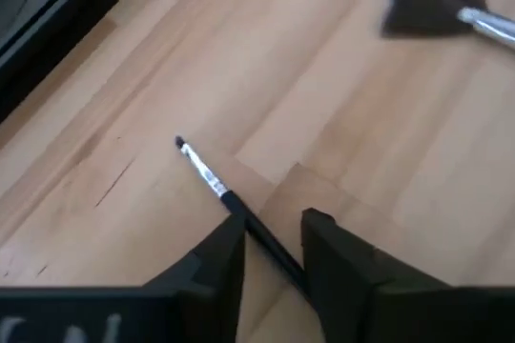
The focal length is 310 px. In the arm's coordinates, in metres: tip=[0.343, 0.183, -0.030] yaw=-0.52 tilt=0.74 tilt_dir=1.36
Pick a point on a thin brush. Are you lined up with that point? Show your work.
Thin brush: at (224, 198)
Spot straight below the gripper: (275, 228)
Gap right in the image ≈ -0.010 m
Gap up in the image ≈ 0.005 m
Image right, in the arm's axes = (cos(yaw), sin(yaw)) = (cos(-0.52), sin(-0.52)) = (0.868, -0.497)
Image up, in the arm's axes = (-sin(yaw), cos(yaw)) = (0.497, 0.868)
Move = gap right × image right + gap up × image up = -0.010 × (0.868, -0.497) + 0.005 × (0.497, 0.868) = (-0.006, 0.009) m
New position = tip + move = (0.343, 0.183) + (-0.006, 0.009) = (0.337, 0.192) m
Distance to move = √((-0.006)² + 0.009²) = 0.011 m
Lined up (within 0.02 m)? 0.011 < 0.02, so yes
